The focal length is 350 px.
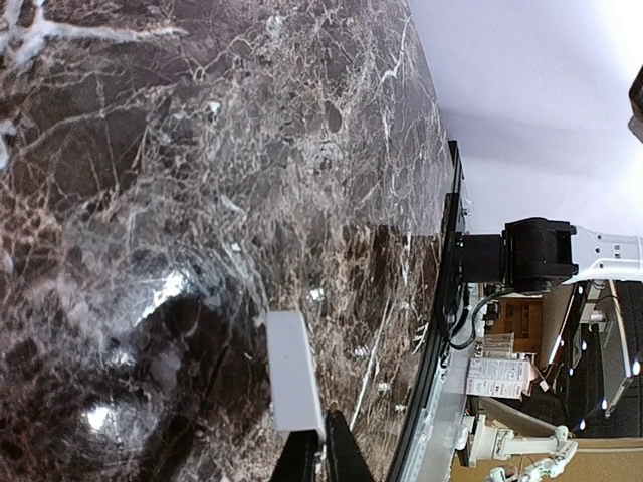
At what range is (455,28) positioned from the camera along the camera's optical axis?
1.252 feet

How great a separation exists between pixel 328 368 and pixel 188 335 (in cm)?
8.5

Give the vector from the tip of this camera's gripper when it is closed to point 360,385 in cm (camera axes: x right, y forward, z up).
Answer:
(2.5, 9.6, -2.9)

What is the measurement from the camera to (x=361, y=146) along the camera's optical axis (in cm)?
19.0

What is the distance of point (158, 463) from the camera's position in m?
0.077

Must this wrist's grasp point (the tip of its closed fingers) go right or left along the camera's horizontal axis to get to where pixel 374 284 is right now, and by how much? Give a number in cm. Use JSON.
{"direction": "right", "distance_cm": 3.4}

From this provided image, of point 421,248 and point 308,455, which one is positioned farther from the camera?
point 421,248

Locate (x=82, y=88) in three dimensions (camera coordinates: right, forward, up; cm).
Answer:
(-5.4, 6.3, 3.6)

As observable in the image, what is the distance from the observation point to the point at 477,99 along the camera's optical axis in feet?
1.494

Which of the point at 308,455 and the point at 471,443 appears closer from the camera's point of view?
the point at 308,455

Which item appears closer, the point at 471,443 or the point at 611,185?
the point at 611,185

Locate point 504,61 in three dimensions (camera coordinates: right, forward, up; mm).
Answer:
(274, 393, 257)

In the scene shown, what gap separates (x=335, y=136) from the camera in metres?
0.165

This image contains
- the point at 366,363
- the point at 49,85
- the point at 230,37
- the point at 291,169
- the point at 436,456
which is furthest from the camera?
the point at 436,456

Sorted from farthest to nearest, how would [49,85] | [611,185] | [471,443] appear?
[471,443]
[611,185]
[49,85]

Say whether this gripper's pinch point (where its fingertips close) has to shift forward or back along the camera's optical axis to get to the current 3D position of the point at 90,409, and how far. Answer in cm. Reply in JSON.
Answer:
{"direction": "back", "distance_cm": 2.9}

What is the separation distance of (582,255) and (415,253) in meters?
0.220

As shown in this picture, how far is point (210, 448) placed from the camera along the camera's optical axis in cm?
9.4

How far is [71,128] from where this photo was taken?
6.2 centimetres

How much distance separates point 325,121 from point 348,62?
0.054 metres

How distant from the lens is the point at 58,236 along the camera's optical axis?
0.060m

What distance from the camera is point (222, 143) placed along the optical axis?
103mm

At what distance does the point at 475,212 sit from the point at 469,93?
0.262 m

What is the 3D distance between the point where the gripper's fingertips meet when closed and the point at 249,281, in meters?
0.052

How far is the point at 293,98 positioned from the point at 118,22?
0.081 metres

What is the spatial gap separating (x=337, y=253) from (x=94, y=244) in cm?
11.4

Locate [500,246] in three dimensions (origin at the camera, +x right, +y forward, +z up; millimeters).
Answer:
(224, 370, -5)
